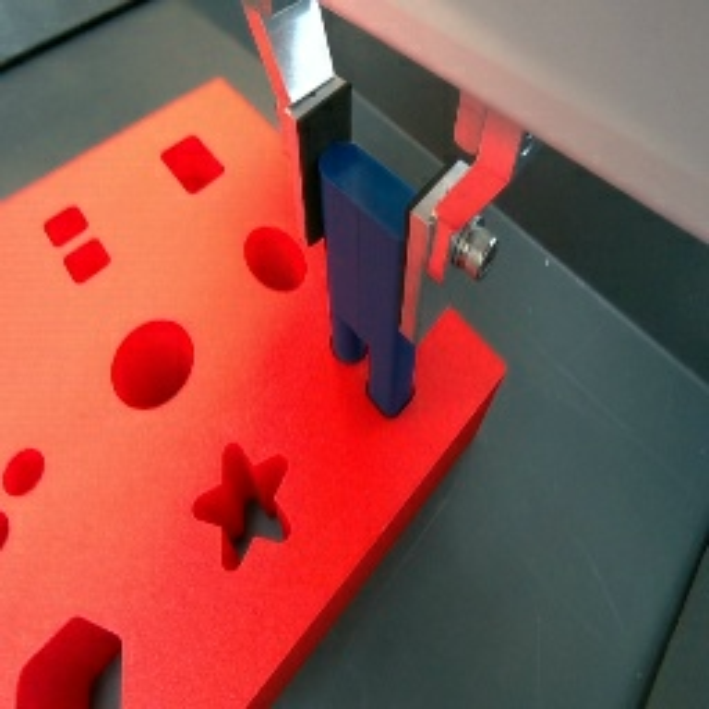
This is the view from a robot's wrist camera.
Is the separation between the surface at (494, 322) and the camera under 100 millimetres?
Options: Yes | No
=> No
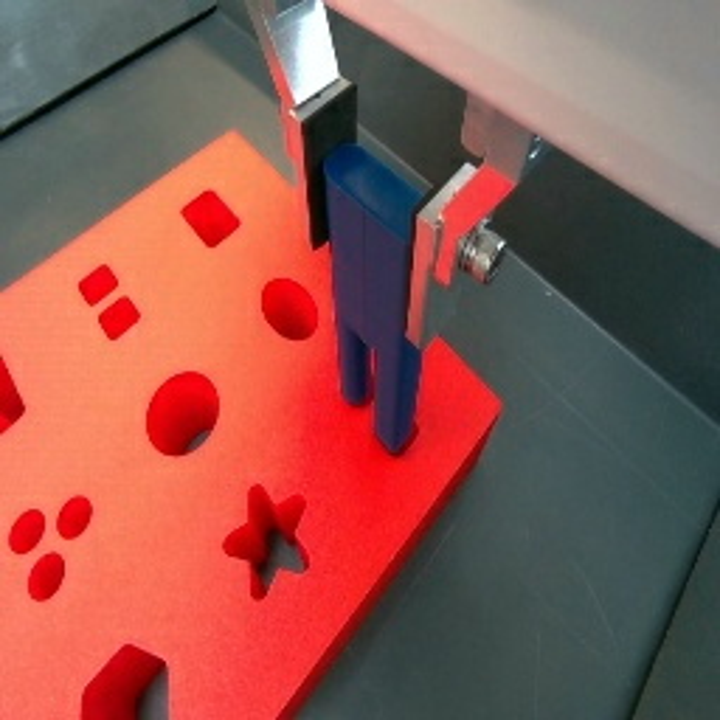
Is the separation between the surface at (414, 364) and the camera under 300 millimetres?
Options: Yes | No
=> Yes
